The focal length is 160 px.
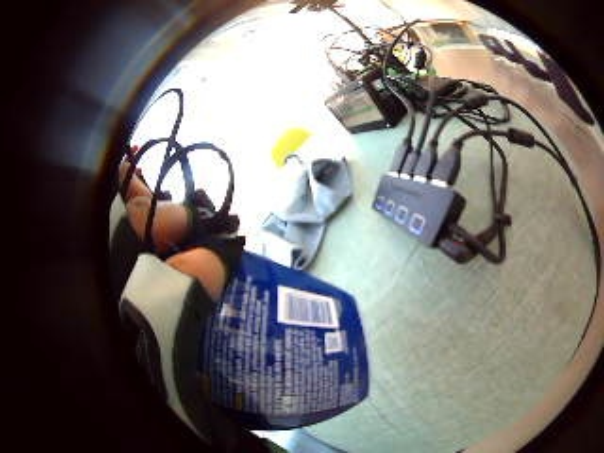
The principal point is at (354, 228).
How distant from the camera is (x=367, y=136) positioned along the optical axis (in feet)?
0.878

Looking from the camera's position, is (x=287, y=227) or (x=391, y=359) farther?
(x=287, y=227)

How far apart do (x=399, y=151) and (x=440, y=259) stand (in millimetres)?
109

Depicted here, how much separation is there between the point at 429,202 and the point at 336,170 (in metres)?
0.194

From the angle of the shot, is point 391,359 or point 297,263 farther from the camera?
point 297,263

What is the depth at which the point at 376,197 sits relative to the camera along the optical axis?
0.158 m

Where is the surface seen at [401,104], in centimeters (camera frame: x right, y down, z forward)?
(8.9, -23.4, 22.1)

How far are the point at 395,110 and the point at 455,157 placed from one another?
212 millimetres

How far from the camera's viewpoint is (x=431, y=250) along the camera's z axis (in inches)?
4.84

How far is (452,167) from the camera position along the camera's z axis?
0.085m

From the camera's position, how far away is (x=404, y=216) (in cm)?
11.5

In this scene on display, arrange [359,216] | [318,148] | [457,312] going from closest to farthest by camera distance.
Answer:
1. [457,312]
2. [359,216]
3. [318,148]

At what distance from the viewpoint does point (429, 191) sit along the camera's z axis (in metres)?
0.094

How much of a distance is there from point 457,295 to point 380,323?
7.2cm

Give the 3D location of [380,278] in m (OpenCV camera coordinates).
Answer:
(0.025, 0.048, 0.143)

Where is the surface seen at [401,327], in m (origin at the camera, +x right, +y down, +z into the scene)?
(0.040, 0.084, 0.110)

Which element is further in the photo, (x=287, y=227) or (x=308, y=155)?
(x=308, y=155)

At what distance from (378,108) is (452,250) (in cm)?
24.1

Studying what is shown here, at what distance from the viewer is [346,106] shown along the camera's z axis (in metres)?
0.228

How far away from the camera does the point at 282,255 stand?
8.23 inches

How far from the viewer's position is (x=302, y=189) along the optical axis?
0.269 meters

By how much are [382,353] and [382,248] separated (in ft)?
0.342

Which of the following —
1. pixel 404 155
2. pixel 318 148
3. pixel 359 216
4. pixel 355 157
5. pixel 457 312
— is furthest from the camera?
pixel 318 148
